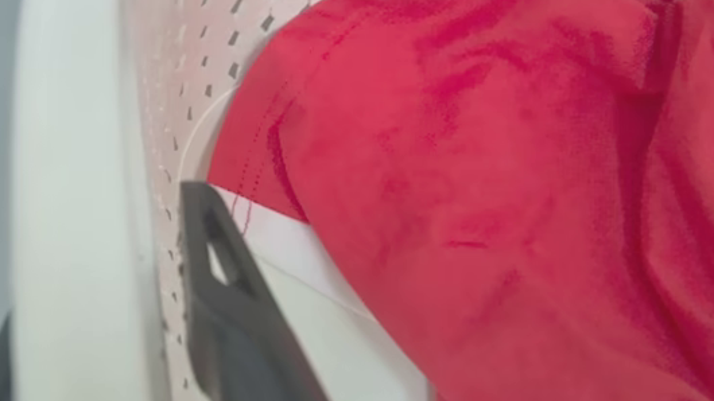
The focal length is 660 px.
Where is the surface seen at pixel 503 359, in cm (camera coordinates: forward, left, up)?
(18.4, -3.4, -3.8)

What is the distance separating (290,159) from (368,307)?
44 millimetres

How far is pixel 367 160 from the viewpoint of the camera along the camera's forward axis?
0.185 meters

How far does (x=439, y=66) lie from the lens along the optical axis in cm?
19.4

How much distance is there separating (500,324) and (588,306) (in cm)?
2.5

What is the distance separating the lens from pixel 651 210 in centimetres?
19.6

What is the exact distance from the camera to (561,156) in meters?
0.200

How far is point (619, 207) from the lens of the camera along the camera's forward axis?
0.658 feet

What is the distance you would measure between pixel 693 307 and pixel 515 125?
5.9 centimetres

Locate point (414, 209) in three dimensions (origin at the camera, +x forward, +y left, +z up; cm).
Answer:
(18.5, -1.4, -0.2)

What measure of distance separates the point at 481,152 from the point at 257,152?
60 millimetres

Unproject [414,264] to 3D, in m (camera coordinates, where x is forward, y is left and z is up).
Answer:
(0.182, -0.013, -0.016)

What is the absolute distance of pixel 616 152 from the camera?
0.663 ft

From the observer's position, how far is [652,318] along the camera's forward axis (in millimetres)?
197

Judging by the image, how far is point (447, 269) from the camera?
0.599ft

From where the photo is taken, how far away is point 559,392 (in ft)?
0.607
